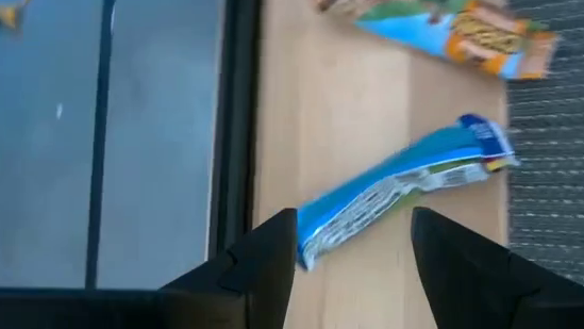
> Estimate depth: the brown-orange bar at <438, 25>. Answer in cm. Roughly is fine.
17cm.
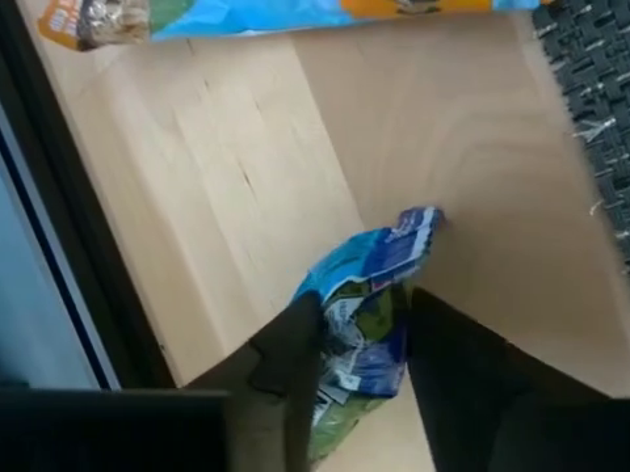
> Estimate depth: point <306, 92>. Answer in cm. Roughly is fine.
11cm.
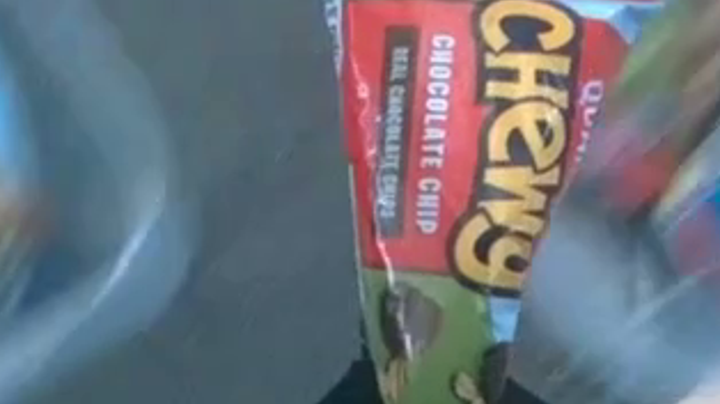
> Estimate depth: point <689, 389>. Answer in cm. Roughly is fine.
21cm.
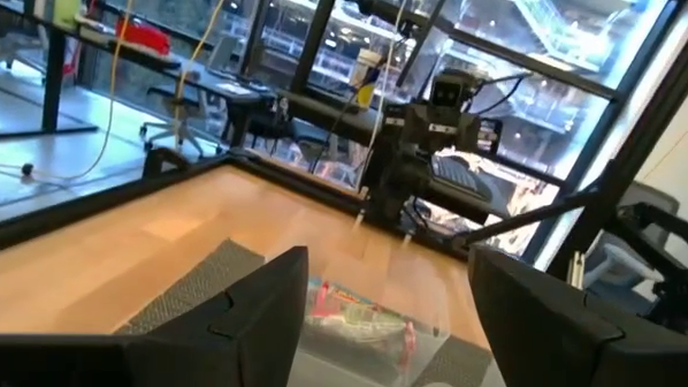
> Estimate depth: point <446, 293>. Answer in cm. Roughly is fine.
62cm.
